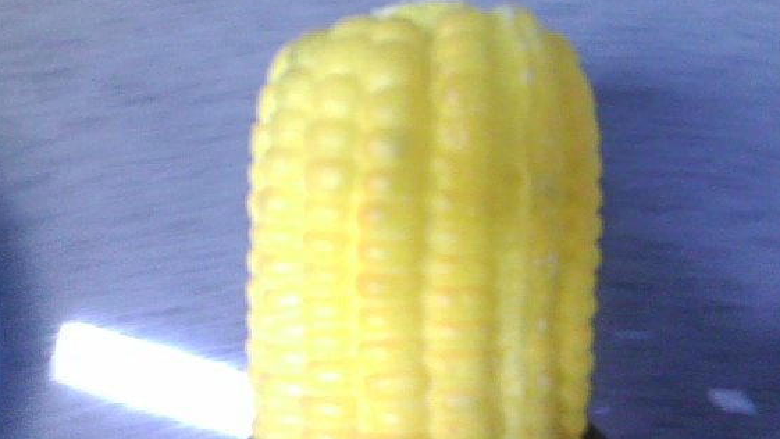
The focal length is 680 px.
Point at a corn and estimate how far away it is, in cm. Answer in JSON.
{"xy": [424, 202], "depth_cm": 8.2}
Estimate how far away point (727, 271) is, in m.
0.19
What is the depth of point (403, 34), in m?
0.09
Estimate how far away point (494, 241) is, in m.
0.08
